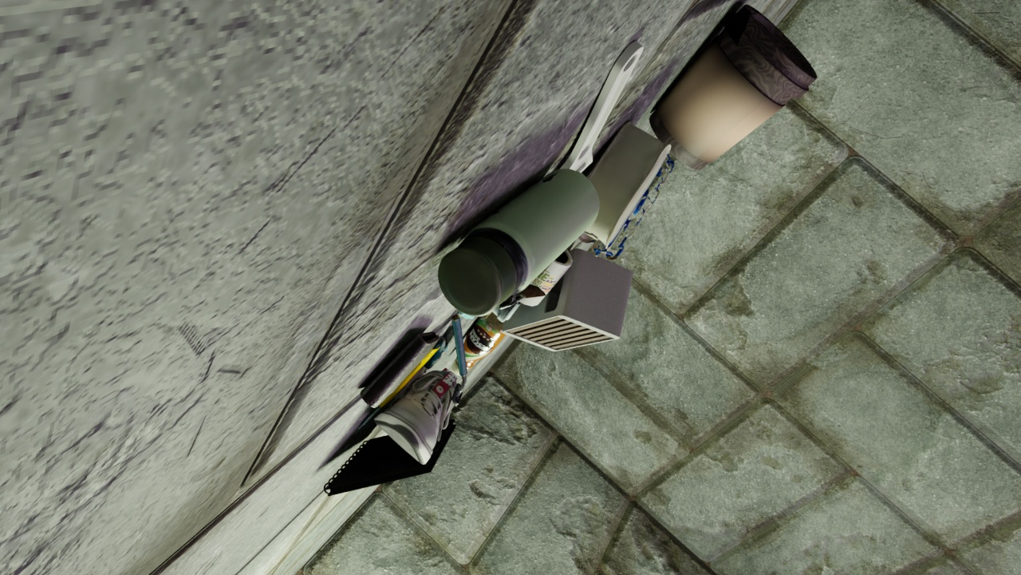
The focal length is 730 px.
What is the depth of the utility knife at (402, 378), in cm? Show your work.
Edge pixels: (443, 343), (363, 424)
Physical size across the view ≈ 16.1 cm
Size in the image = √((443 − 363)² + (424 − 343)²) = 114 px
Distance = focal length × physical size / size in the image = 730 × 16.1 / 114 = 103.1 cm
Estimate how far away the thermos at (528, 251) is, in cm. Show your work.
Edge pixels: (446, 298), (594, 186)
Physical size across the view ≈ 18.6 cm
Size in the image = √((594 − 446)² + (298 − 186)²) = 186 px
Distance = focal length × physical size / size in the image = 730 × 18.6 / 186 = 73.0 cm
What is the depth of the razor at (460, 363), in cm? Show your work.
Edge pixels: (456, 314), (460, 399)
Physical size across the view ≈ 12.4 cm
Size in the image = √((460 − 456)² + (399 − 314)²) = 85 px
Distance = focal length × physical size / size in the image = 730 × 12.4 / 85 = 106.5 cm
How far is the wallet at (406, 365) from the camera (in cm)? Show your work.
Edge pixels: (436, 334), (367, 405)
Physical size across the view ≈ 11.8 cm
Size in the image = √((436 − 367)² + (405 − 334)²) = 99 px
Distance = focal length × physical size / size in the image = 730 × 11.8 / 99 = 87.0 cm
